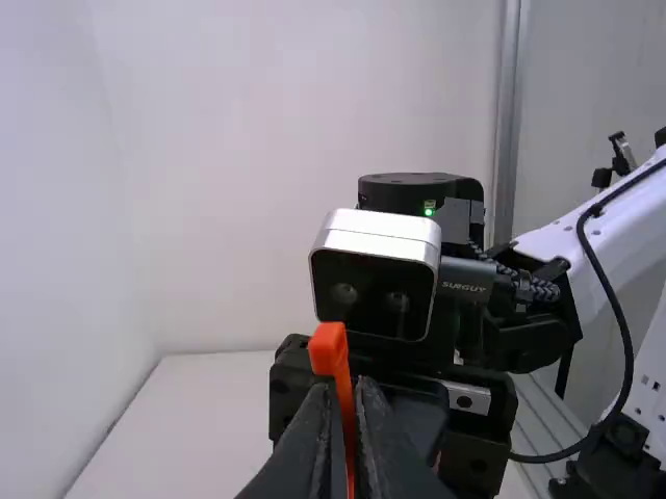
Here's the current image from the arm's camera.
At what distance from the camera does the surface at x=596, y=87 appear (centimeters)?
79 centimeters
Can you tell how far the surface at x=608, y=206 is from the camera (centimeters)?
30 centimeters
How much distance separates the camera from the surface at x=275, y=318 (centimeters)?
95 centimeters
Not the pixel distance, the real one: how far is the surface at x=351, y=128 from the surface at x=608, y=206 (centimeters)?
60 centimeters
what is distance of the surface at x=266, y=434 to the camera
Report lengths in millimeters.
699 millimeters
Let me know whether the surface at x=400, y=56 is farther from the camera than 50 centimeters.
yes
